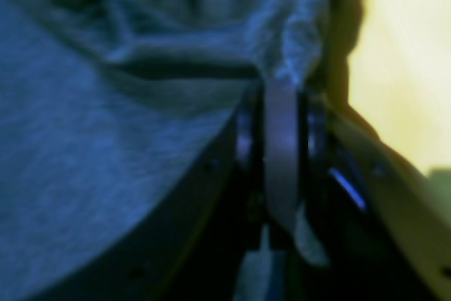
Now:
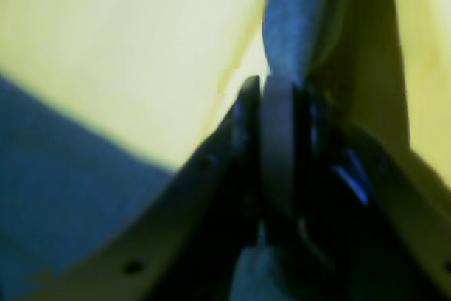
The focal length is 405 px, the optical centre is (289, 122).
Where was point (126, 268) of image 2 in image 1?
on the gripper
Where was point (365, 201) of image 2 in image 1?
on the gripper
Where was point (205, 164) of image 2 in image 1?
on the gripper
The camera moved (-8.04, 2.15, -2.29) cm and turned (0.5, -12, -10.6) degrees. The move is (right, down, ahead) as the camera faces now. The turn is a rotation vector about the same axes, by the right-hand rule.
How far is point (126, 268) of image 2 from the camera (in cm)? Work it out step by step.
In image 1: it moves with the camera, so can't triangulate
Estimated depth ≈ 5.8 cm
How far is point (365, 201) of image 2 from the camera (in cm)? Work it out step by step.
In image 1: it moves with the camera, so can't triangulate
Estimated depth ≈ 7.7 cm
